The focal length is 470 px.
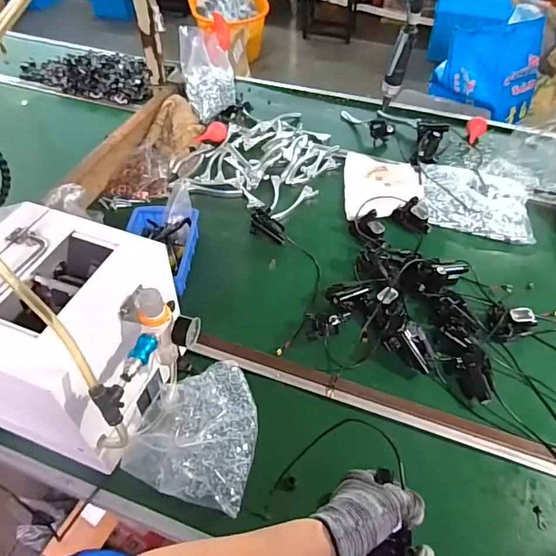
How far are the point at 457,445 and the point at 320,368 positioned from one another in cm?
24.0

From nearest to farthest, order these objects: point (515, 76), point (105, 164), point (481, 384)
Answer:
point (481, 384), point (105, 164), point (515, 76)

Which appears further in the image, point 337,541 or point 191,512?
point 191,512

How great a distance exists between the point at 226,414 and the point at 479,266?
0.586 m

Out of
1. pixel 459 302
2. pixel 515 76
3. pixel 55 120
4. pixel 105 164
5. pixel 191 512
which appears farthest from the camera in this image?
pixel 515 76

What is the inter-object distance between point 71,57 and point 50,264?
109.1 cm

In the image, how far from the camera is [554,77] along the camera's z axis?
5.699 ft

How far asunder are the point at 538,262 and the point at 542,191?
233 mm

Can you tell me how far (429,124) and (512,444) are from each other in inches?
32.39

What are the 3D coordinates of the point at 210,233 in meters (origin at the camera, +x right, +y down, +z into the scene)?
(-0.140, -0.092, 0.975)

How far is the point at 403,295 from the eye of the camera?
2.885ft

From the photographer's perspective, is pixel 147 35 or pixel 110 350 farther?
pixel 147 35

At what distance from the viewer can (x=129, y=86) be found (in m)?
1.325

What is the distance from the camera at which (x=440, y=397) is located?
757 mm

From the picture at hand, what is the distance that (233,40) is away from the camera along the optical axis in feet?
5.845

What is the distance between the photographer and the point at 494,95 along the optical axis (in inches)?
65.64

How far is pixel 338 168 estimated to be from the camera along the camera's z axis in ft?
3.676

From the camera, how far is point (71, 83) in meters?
1.327

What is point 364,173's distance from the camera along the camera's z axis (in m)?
1.100

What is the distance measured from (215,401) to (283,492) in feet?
0.558

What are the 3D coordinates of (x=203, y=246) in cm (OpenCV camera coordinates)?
(-15.3, -6.4, 95.8)

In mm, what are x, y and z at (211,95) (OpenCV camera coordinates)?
(-171, -470, 1199)

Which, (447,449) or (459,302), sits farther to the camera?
(459,302)
